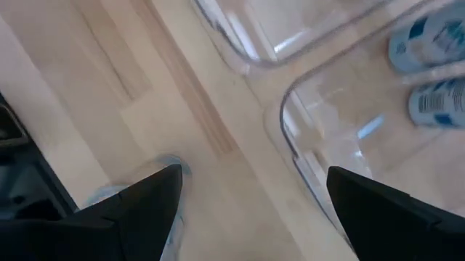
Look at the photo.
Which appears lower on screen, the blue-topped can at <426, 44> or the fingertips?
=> the fingertips
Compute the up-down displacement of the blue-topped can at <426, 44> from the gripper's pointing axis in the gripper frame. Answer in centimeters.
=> 5.5 up
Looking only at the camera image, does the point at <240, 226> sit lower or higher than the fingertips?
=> lower
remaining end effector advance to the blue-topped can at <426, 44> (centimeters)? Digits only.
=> 14.0
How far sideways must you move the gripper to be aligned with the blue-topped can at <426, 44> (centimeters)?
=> 17.2 right
